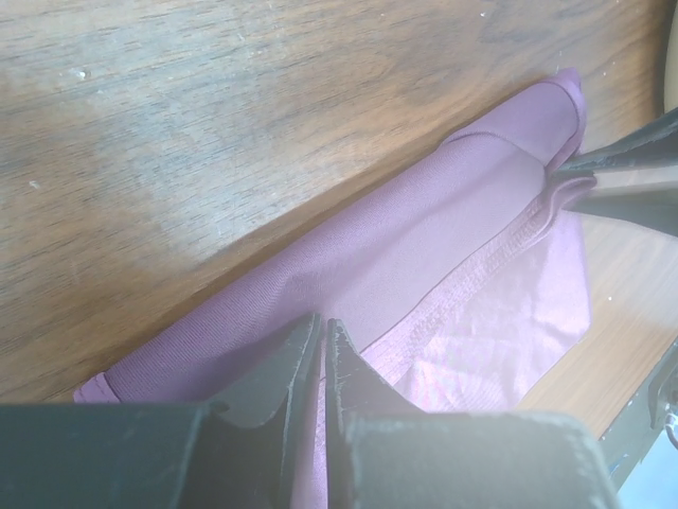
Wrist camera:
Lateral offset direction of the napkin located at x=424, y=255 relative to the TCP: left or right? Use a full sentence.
To reach the napkin located at x=424, y=255, the hand has to go right.

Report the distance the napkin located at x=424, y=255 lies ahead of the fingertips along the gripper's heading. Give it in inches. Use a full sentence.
In the gripper's forward direction, the gap from the tips to the napkin located at x=424, y=255 measures 1.5 inches.

